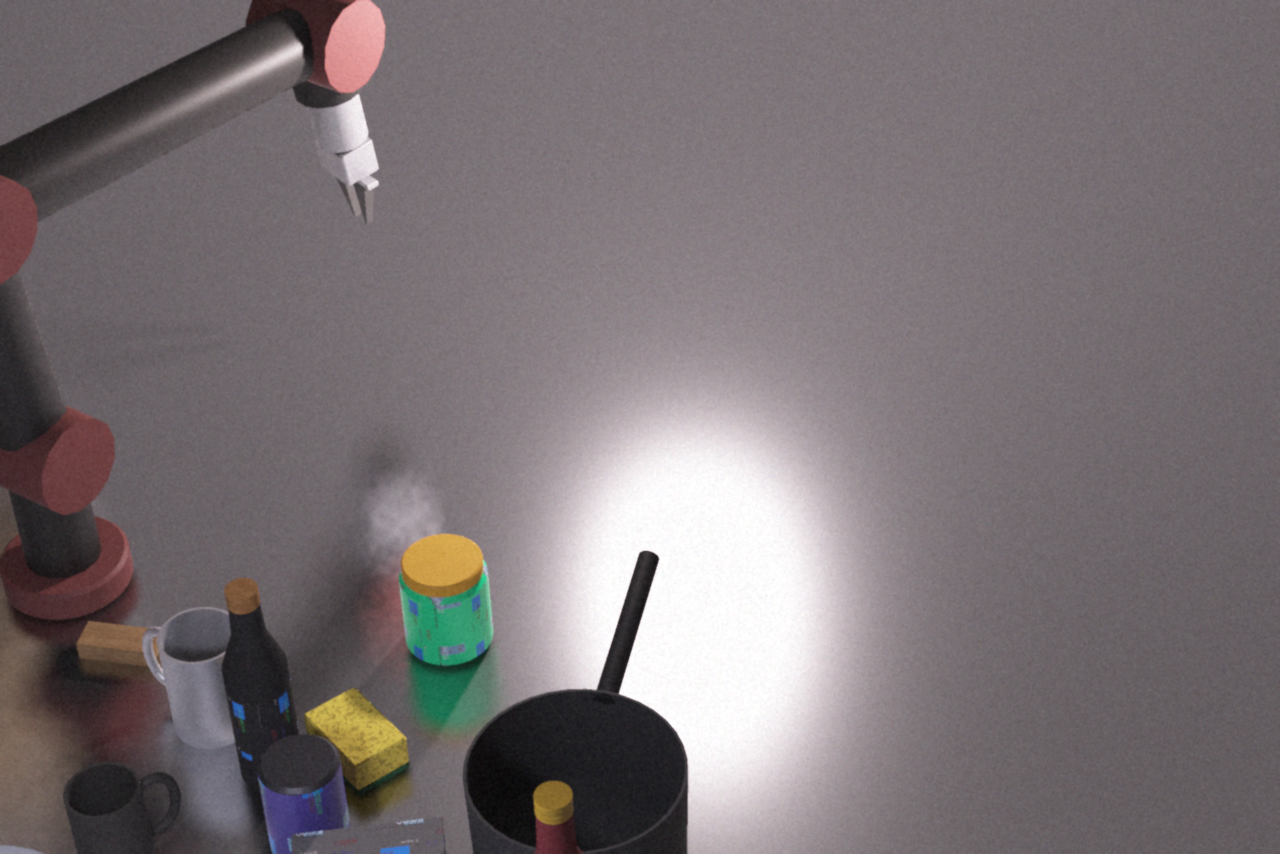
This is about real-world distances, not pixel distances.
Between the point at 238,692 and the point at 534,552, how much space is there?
43.4 cm

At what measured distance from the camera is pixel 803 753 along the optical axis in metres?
2.297

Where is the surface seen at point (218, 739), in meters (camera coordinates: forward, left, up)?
(2.318, 0.405, -0.300)

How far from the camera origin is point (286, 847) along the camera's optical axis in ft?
7.146

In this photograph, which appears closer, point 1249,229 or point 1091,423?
point 1091,423

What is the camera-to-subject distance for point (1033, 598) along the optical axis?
2.457 metres

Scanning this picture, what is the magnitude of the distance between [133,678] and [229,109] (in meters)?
0.580

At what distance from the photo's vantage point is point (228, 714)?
2.305m

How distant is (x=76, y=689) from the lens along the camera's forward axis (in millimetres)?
2393

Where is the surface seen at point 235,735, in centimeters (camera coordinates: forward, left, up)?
(225.0, 37.7, -28.8)

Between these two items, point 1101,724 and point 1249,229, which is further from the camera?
point 1249,229

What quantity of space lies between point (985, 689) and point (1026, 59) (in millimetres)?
1227

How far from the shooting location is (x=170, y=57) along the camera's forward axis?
337.2cm

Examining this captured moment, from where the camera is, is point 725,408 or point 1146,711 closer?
point 1146,711

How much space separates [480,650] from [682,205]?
839mm

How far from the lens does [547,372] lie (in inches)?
109.37

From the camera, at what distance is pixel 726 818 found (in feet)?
7.334

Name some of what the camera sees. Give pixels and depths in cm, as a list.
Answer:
- sponge [360, 739]: 227.3 cm
- block [113, 643]: 241.4 cm
